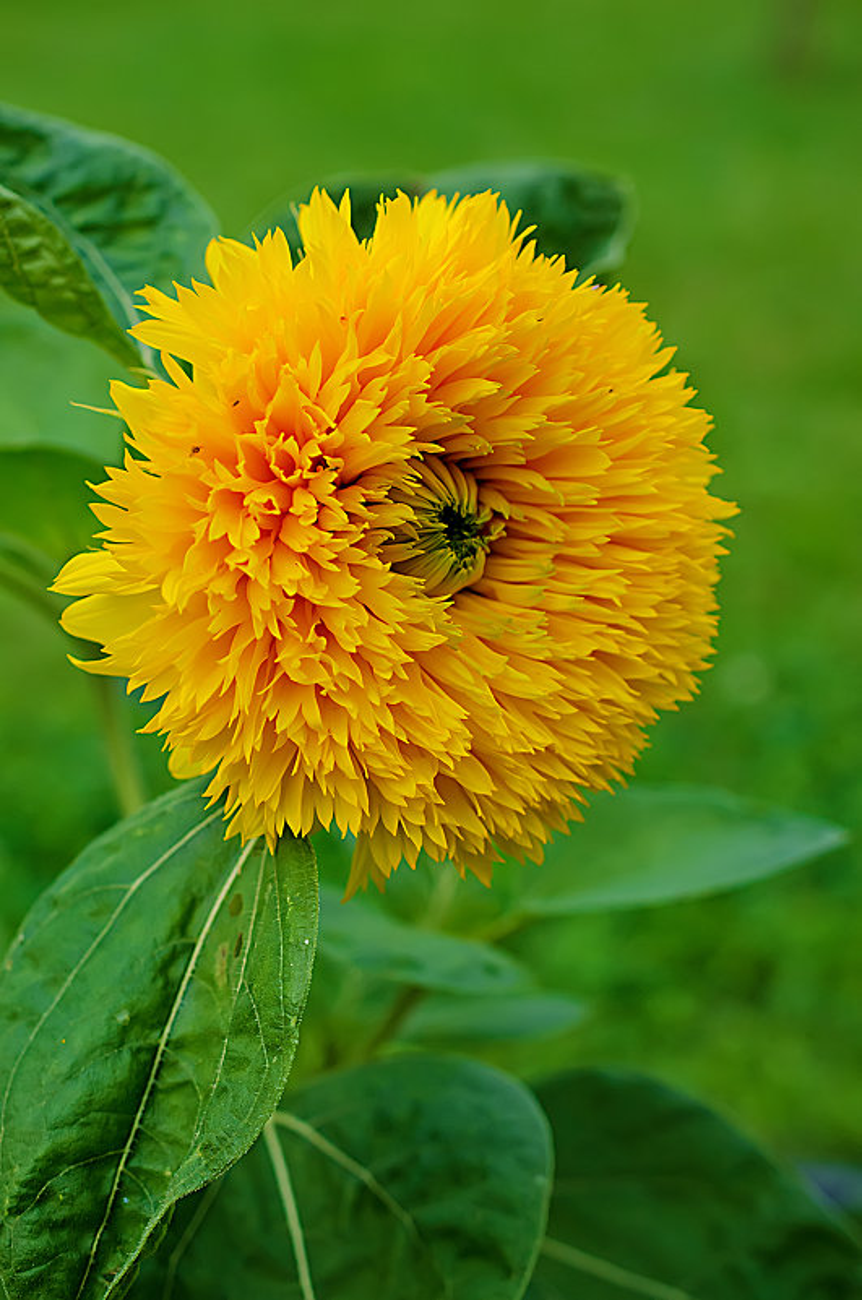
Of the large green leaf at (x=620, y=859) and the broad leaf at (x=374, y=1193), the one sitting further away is the large green leaf.
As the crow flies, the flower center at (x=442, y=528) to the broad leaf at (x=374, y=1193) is seventeen centimetres.
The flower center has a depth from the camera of thirty-eight centimetres.
